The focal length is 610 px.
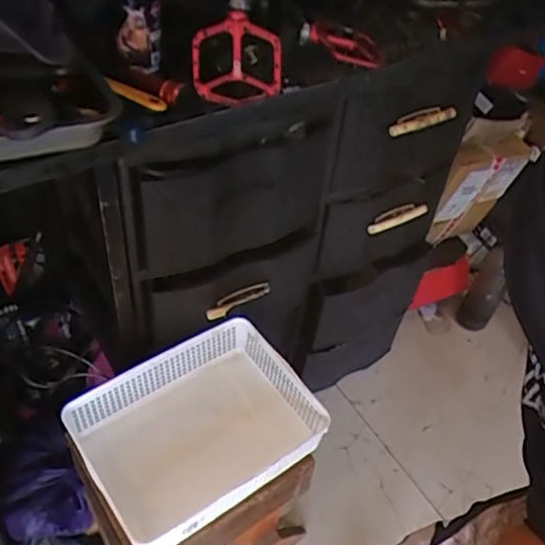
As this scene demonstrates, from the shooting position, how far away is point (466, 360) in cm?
158.2

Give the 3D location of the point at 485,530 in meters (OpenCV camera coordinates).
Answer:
(0.226, 0.274, 0.641)

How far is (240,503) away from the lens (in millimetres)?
876

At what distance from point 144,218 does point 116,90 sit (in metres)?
0.16

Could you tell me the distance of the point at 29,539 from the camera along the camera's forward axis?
1.15 metres

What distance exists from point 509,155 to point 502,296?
36.9 centimetres

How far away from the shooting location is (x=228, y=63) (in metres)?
0.81

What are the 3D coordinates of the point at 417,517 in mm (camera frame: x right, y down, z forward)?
(313, 530, 1310)

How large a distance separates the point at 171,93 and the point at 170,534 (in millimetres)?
556

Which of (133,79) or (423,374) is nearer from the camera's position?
(133,79)

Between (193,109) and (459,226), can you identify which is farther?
(459,226)

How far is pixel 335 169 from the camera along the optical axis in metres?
0.98

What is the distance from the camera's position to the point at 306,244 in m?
1.02

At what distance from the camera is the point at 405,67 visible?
922 millimetres

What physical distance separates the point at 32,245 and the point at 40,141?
796mm

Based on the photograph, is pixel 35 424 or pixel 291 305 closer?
pixel 291 305

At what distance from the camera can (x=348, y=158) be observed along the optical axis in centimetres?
98.7

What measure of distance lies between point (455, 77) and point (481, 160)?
36.0 centimetres

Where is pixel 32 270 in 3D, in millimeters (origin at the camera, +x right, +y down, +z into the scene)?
(-523, -4, 1321)

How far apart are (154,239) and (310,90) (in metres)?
0.29

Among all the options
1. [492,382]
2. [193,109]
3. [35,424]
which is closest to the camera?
[193,109]

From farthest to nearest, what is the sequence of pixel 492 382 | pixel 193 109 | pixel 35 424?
pixel 492 382
pixel 35 424
pixel 193 109

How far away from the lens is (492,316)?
5.393 ft
